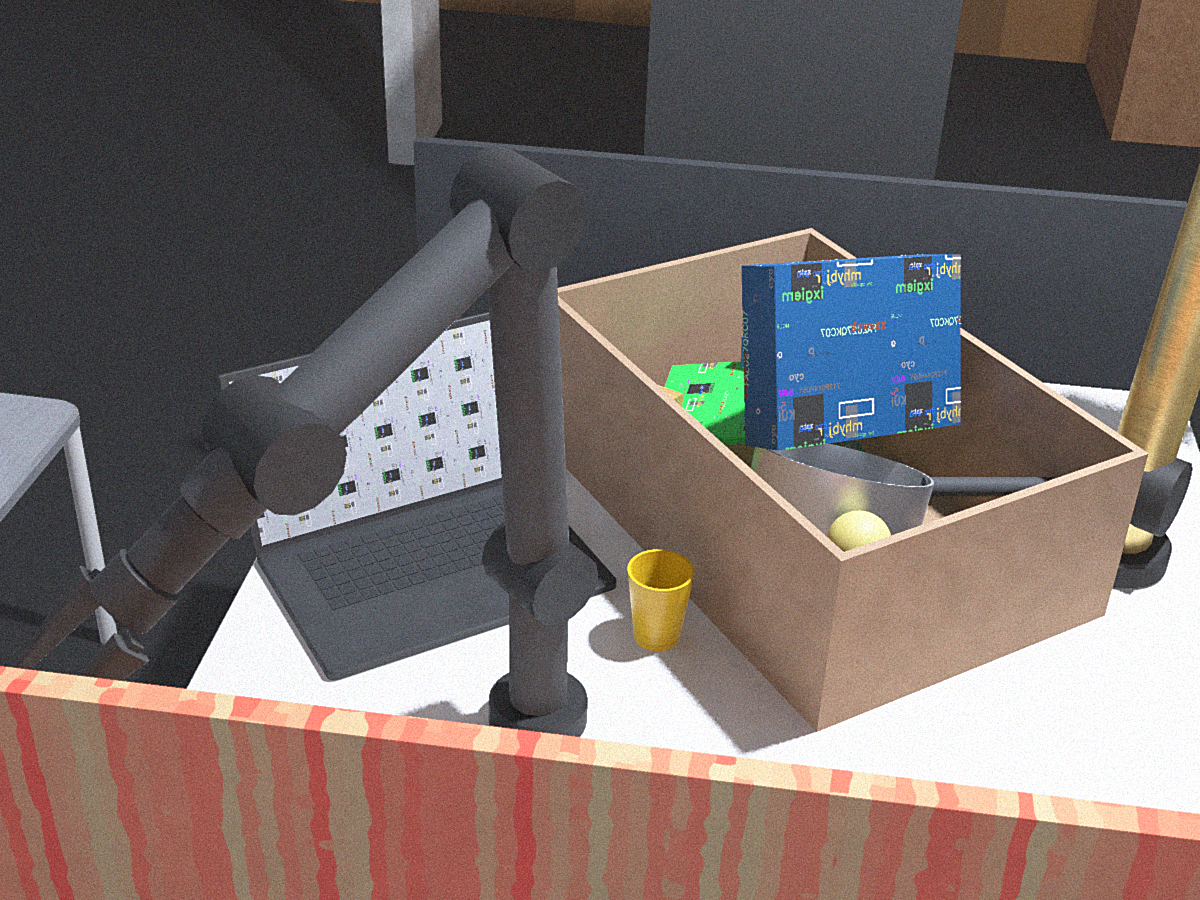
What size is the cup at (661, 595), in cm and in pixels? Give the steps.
Real size ≈ 10.7 cm
Edges: (661, 550), (661, 650)
Size in the image = 650 - 550 = 100 px
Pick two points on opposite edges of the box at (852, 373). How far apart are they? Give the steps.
Real size ≈ 19.7 cm
Edges: (849, 259), (855, 439)
Size in the image = √((855 - 849)² + (439 - 259)²) = 180 px
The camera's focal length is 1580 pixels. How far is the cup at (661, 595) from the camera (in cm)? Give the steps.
Depth = focal length × real size / size in the image = 1580 × 10.7 / 100 = 169.1 cm
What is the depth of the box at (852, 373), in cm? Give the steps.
Depth = focal length × real size / size in the image = 1580 × 19.7 / 180 = 172.9 cm
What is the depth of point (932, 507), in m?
1.935
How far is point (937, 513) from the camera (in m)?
1.925
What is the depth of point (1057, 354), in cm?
245.0
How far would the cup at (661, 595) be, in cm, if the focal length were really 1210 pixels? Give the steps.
Depth = focal length × real size / size in the image = 1210 × 10.7 / 100 = 129.5 cm
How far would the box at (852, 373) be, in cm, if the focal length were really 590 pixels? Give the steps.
Depth = focal length × real size / size in the image = 590 × 19.7 / 180 = 64.6 cm
